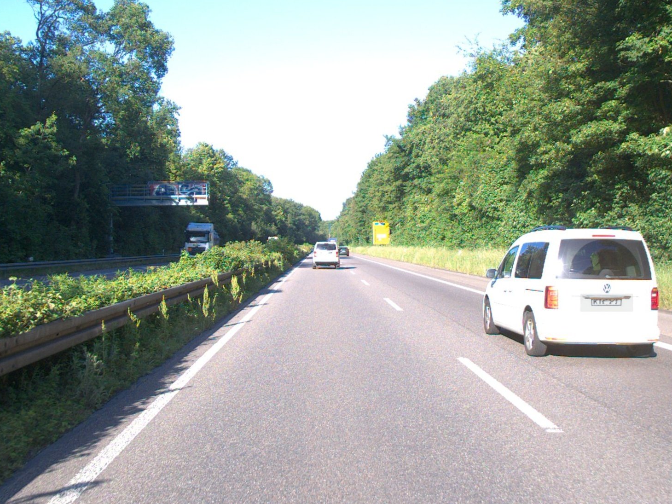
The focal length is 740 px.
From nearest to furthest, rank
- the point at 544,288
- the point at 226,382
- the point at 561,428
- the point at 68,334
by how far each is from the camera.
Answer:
1. the point at 561,428
2. the point at 68,334
3. the point at 226,382
4. the point at 544,288

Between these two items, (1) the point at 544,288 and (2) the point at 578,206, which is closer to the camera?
(1) the point at 544,288

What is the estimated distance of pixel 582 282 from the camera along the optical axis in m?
9.29

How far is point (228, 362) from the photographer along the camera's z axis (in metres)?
9.68

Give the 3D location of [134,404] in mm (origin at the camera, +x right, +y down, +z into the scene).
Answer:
(-1929, 1386, 7123)

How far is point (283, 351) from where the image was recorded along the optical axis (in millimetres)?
10591

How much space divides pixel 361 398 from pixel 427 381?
127 centimetres

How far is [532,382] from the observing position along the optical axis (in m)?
8.39

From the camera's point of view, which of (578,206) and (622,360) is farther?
(578,206)

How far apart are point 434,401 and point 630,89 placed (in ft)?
72.9

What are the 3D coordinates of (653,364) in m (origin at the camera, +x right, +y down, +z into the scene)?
(4.19, 1.42, 9.82)

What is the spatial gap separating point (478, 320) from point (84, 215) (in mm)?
51626

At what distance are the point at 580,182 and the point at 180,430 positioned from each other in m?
30.4

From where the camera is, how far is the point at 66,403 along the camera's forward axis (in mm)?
6568

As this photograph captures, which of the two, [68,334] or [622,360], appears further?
[622,360]

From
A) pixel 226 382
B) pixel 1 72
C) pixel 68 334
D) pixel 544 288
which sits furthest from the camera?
pixel 1 72

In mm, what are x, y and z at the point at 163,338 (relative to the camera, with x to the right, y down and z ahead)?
(-2415, 1155, 10447)

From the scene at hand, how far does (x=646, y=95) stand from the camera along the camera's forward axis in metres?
27.2

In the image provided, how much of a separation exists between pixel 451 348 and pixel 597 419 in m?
4.55

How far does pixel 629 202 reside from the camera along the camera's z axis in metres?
29.3

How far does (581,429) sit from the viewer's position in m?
6.29

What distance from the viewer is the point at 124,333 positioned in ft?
30.4

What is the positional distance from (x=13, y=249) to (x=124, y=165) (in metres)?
30.6
